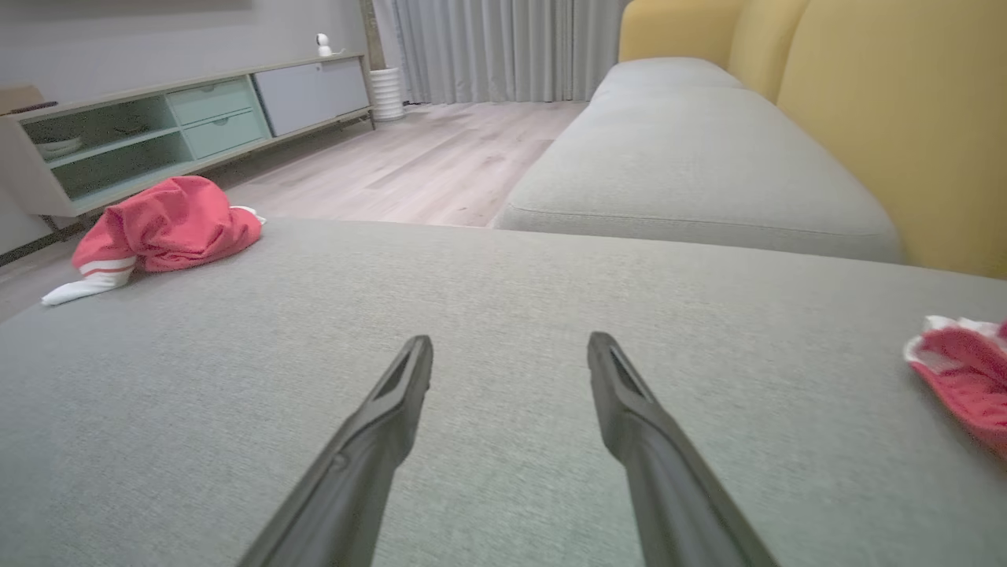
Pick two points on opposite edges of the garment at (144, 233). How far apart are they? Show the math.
Actual span ≈ 8.0 cm
Edges: (134, 195), (156, 272)
Span in the image = √((156 − 134)² + (272 − 195)²) = 80 px
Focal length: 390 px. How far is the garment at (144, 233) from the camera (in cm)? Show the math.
Depth = focal length × actual span / span in the image = 390 × 8.0 / 80 = 39.0 cm
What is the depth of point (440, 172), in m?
1.905
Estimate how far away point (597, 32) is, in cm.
302.8
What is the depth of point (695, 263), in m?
0.339
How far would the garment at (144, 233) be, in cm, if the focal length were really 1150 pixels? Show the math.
Depth = focal length × actual span / span in the image = 1150 × 8.0 / 80 = 115.0 cm
